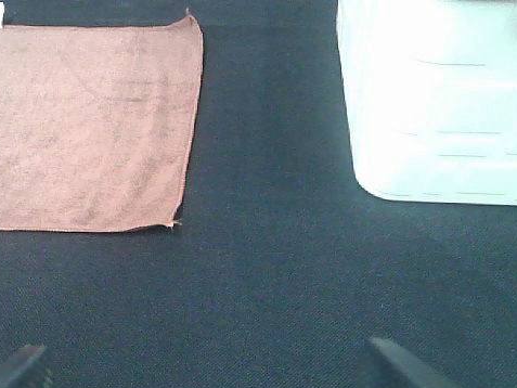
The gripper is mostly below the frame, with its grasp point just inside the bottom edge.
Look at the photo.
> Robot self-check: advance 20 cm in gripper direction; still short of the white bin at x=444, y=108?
yes
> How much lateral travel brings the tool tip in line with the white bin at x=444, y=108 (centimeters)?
right by 18.4
